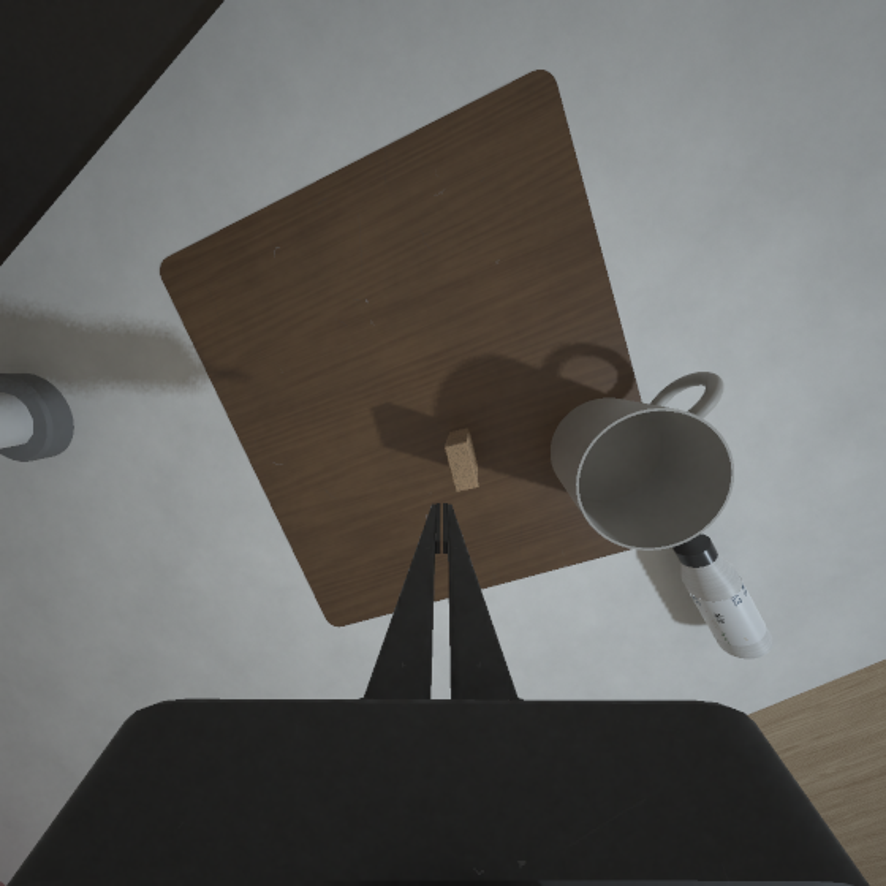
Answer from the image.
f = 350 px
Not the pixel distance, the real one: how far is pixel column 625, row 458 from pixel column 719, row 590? approximately 0.132 metres
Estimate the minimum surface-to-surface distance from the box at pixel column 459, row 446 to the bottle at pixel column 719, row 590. approximately 0.189 metres
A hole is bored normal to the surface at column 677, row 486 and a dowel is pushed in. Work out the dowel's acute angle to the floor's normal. approximately 89 deg
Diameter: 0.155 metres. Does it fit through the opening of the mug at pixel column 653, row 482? nope
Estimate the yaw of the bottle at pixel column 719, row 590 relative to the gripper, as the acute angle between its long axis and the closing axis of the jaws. approximately 57 deg
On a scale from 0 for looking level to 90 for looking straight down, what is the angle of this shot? approximately 77 deg
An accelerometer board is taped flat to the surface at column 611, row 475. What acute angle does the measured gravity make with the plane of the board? approximately 90 deg
